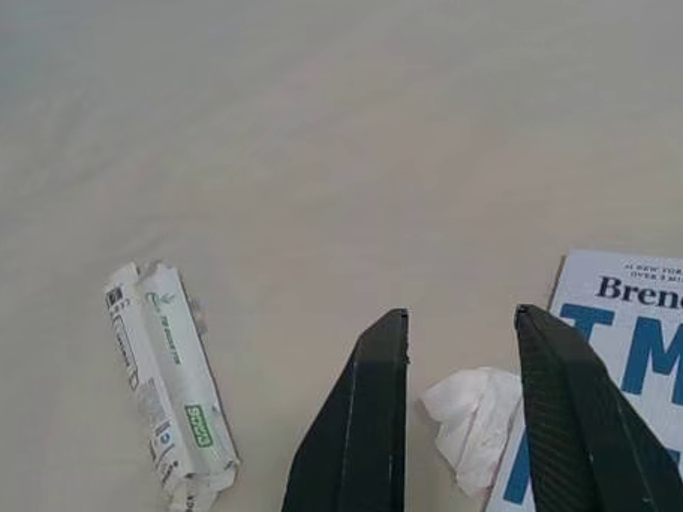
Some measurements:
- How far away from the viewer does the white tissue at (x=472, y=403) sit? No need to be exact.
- It's roughly 26 cm from the lens.
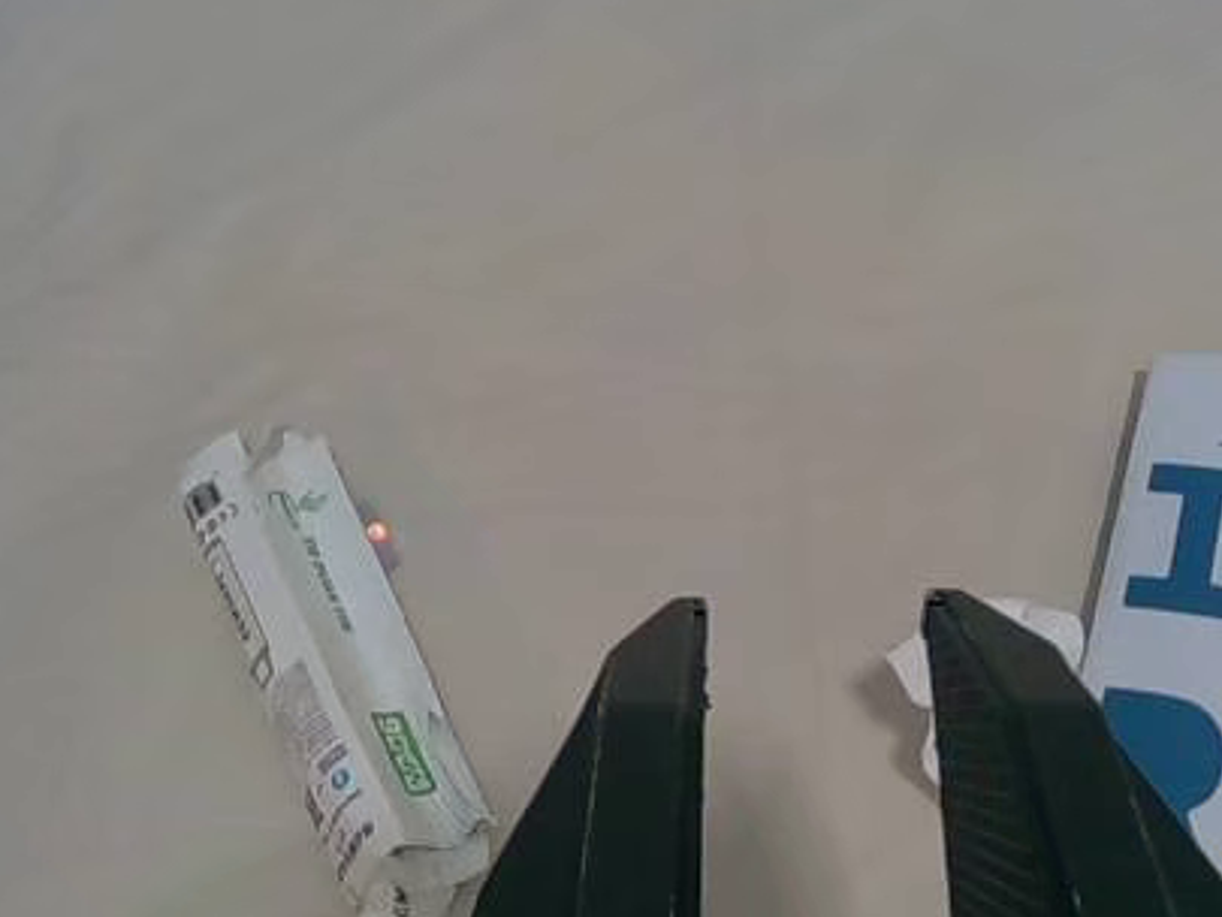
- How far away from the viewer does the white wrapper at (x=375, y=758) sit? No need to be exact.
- It's roughly 26 cm from the lens.
